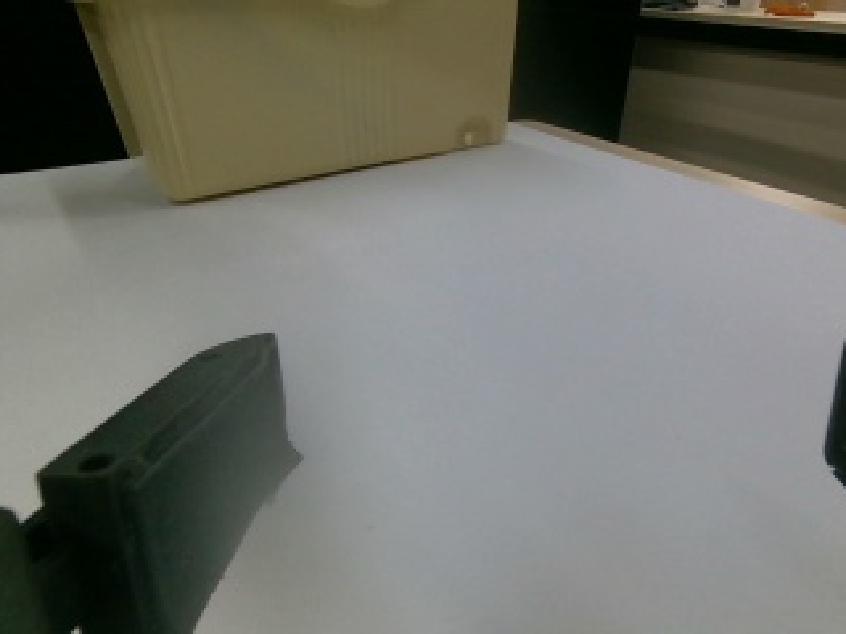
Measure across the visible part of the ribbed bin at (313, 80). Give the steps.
Physical size: about 34.0 cm
Edges: (112, 101), (508, 101)
Size in pixels = 508 - 112 = 396 px
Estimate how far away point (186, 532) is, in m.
0.066
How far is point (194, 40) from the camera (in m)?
0.386
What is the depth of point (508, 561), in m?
0.174
